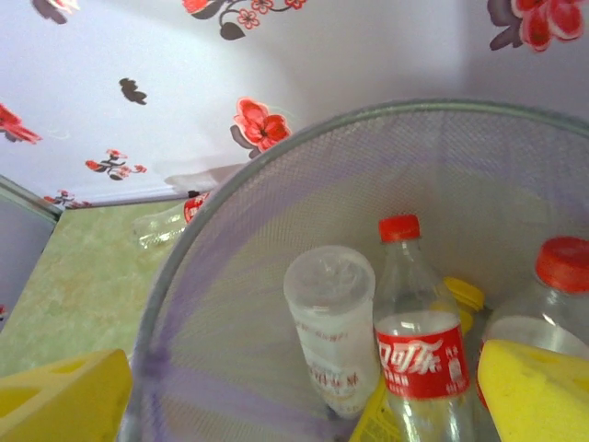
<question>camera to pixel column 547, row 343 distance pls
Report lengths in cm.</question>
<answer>20.4 centimetres.</answer>
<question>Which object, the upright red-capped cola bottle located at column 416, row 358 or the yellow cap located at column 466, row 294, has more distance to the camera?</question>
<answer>The yellow cap.</answer>
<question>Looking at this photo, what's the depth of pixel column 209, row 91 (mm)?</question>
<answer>441 millimetres.</answer>
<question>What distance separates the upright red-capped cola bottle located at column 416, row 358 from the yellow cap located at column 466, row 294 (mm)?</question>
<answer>116 millimetres.</answer>
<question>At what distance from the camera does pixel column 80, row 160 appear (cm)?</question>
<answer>62.2 centimetres.</answer>
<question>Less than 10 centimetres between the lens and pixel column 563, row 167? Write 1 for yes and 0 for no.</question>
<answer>0</answer>
